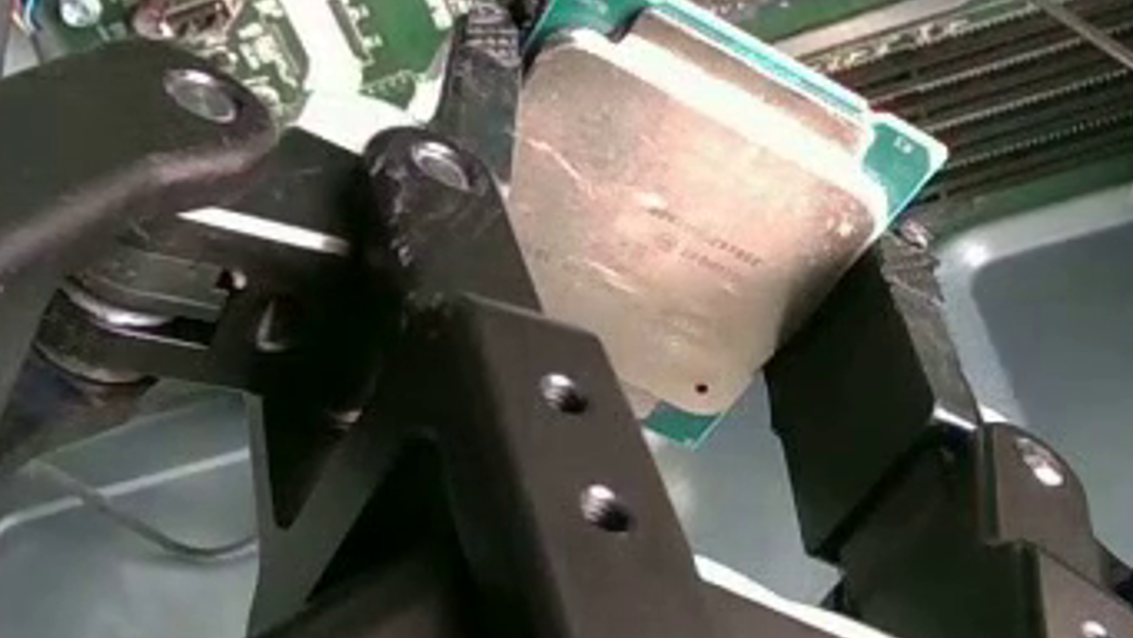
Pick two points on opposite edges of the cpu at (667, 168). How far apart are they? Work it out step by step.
Physical size ≈ 4.3 cm
Endpoints: (529, 45), (816, 302)
Size in pixels = √((816 - 529)² + (302 - 45)²) = 385 px
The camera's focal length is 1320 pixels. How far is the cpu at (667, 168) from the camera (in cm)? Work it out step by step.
Distance = focal length · physical size / size in pixels = 1320 · 4.3 / 385 = 14.7 cm
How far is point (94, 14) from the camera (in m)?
0.264
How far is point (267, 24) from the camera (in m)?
0.266
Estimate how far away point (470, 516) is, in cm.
8.2
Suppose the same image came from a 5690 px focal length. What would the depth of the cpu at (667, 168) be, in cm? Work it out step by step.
Distance = focal length · physical size / size in pixels = 5690 · 4.3 / 385 = 63.6 cm
